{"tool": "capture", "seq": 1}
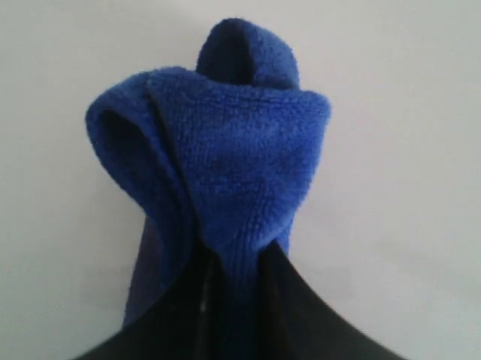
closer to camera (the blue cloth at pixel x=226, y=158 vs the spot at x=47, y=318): The blue cloth at pixel x=226, y=158
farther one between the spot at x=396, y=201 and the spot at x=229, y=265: The spot at x=396, y=201
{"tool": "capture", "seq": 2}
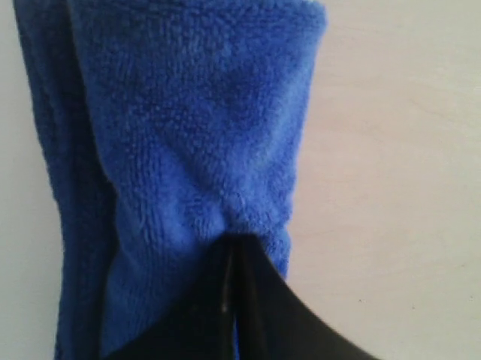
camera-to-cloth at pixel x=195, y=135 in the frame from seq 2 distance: 0.101 m
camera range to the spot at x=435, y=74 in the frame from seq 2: 0.143 m
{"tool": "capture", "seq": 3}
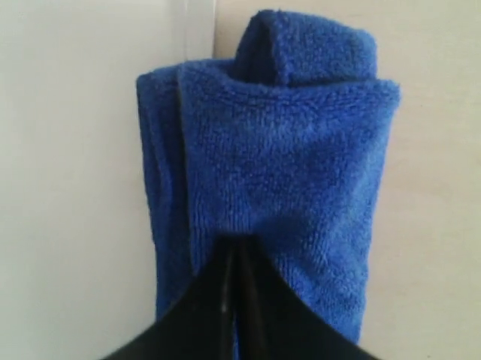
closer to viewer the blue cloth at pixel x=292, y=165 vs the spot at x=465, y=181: The blue cloth at pixel x=292, y=165
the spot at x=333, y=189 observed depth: 0.108 m
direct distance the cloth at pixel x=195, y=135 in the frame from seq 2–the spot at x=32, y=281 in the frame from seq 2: 0.095 m
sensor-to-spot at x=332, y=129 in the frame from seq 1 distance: 0.166 m
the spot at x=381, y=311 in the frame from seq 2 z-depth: 0.172 m
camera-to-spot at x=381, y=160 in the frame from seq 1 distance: 0.165 m
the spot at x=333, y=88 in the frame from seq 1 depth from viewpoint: 0.168 m
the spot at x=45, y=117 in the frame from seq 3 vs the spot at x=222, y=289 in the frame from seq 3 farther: The spot at x=45, y=117 in the frame from seq 3
